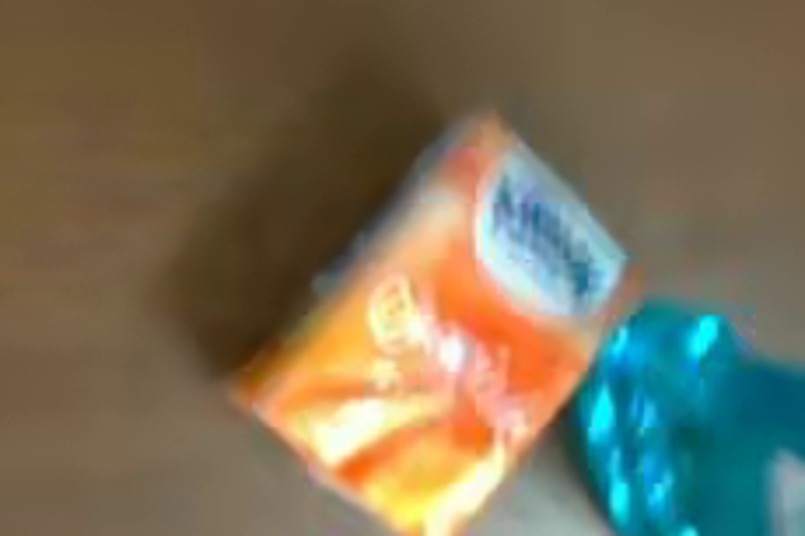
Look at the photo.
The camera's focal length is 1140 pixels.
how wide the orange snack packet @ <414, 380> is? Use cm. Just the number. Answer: 5.3
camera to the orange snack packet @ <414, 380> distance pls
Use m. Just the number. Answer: 0.221
